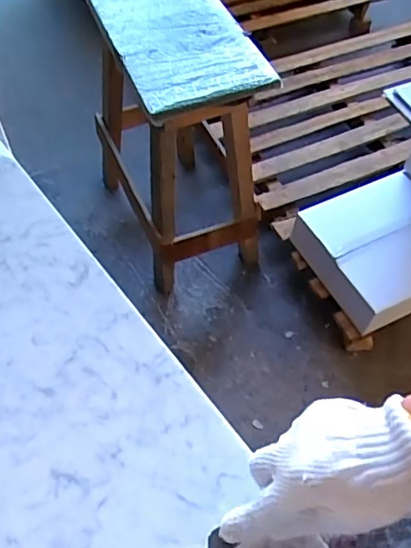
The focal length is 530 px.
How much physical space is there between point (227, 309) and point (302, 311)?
19.2 cm

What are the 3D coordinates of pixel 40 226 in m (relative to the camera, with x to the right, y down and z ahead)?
(-0.172, -0.049, 0.544)

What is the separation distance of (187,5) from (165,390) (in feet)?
2.92

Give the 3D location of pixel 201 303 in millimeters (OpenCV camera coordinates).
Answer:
(-12, 75, 1407)

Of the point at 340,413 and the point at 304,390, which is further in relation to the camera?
the point at 304,390

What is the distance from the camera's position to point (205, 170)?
166.2cm

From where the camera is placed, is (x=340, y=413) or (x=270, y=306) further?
(x=270, y=306)

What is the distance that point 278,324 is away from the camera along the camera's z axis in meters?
1.37

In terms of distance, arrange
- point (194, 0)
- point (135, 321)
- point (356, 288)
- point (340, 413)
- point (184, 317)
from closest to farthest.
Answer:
1. point (340, 413)
2. point (135, 321)
3. point (194, 0)
4. point (356, 288)
5. point (184, 317)

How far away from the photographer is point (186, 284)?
56.15 inches

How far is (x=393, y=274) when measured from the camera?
119.7 cm

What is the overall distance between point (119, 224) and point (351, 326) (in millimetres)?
703

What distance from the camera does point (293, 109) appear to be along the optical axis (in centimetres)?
156.8

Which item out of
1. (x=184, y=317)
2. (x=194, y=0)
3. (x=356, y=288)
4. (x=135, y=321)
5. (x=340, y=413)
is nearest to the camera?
(x=340, y=413)

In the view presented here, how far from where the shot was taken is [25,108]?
1.78m

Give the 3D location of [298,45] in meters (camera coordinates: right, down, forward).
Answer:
(0.301, -0.738, 1.678)

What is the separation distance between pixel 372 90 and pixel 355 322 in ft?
2.51

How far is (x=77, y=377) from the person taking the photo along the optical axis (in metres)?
0.47

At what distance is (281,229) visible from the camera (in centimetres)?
136.9

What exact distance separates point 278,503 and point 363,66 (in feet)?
4.97

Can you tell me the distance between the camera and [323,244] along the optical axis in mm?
1218

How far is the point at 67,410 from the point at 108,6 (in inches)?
35.27

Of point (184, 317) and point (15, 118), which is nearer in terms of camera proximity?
point (184, 317)
